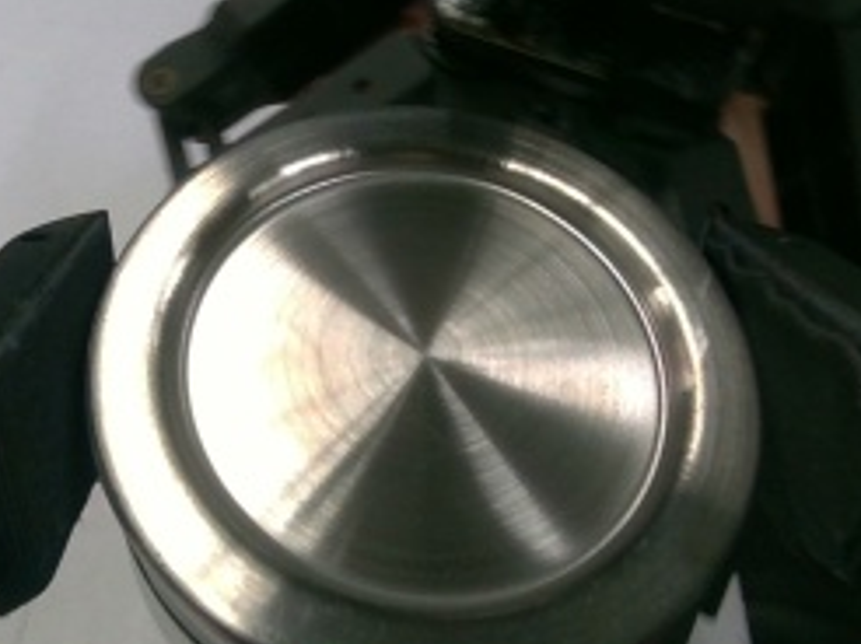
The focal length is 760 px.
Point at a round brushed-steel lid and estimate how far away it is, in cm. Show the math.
Pixel: (425, 425)
Opposite edges: (138, 554), (708, 269)
Size in pixels = sqrt((708 - 138)^2 + (554 - 269)^2) = 637 px
Physical size: about 6.9 cm
Depth = focal length * physical size / size in pixels = 760 * 6.9 / 637 = 8.2 cm
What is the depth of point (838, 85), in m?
0.112
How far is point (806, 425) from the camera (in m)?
0.084
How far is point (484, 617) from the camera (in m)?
0.070
